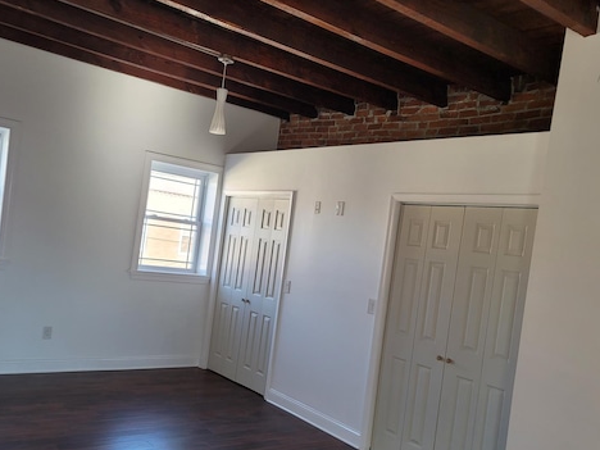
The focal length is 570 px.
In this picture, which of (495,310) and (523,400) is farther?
(495,310)

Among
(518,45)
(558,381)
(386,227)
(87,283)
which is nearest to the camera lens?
(558,381)

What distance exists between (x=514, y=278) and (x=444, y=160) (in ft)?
3.26

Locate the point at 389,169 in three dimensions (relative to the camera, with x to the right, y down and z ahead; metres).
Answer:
(0.69, -0.43, 4.47)

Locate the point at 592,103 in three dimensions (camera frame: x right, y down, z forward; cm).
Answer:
(152, -63, 302)

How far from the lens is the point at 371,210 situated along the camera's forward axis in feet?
14.9

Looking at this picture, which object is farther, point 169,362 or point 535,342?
point 169,362

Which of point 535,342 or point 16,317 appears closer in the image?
point 535,342

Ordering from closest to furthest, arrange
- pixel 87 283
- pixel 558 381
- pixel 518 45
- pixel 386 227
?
1. pixel 558 381
2. pixel 518 45
3. pixel 386 227
4. pixel 87 283

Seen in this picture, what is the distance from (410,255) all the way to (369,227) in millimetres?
440

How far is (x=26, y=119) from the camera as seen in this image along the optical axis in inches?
199

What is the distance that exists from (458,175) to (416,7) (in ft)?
4.35

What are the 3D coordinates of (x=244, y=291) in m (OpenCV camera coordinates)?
(-0.58, 0.69, 5.87)

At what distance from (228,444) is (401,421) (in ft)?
4.21

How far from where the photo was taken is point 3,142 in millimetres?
5032

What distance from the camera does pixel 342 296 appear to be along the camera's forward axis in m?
4.70

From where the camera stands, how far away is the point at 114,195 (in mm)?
5547

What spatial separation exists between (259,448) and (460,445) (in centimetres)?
142

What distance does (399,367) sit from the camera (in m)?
4.22

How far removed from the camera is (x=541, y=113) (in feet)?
13.5

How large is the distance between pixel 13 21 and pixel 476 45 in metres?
3.48

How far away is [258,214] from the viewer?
19.2ft

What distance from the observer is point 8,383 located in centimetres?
478
